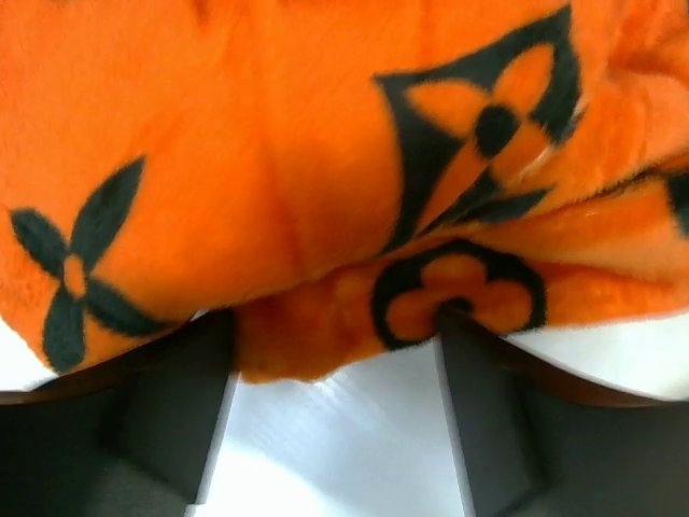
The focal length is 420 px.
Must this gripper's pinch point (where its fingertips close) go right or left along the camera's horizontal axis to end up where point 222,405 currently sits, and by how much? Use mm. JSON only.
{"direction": "left", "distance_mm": 35}

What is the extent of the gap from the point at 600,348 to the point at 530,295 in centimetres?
5.2

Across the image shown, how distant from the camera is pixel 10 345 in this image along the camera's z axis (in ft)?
0.502

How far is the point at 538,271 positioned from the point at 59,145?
132 mm

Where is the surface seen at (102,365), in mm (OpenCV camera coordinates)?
(-52, 23, 86)

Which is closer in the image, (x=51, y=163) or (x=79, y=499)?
(x=79, y=499)

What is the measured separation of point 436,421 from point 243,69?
13.7 centimetres

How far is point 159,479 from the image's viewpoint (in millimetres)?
90

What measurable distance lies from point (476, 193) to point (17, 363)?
17.2 cm

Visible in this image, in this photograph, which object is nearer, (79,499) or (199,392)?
(79,499)

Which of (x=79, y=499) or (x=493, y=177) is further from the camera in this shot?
(x=493, y=177)

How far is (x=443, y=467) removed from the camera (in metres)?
0.166

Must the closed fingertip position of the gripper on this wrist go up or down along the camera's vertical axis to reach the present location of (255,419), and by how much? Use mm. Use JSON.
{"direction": "down", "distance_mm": 43}

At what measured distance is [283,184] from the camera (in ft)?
0.285

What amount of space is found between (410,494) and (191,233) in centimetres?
14.2

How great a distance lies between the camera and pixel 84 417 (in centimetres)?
6.5

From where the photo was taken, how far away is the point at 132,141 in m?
0.093

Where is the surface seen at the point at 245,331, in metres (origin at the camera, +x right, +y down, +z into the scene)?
(-0.034, 0.024, 0.133)

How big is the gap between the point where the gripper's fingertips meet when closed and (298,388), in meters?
0.035

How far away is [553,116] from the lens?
0.090 meters

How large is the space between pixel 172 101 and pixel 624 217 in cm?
11.4

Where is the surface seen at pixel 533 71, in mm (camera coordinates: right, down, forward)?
(37, -38, 87)

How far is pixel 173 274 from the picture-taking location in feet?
0.292

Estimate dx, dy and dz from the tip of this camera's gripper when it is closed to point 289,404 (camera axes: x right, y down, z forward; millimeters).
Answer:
(-19, 37, 10)

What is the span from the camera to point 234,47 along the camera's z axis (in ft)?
0.291
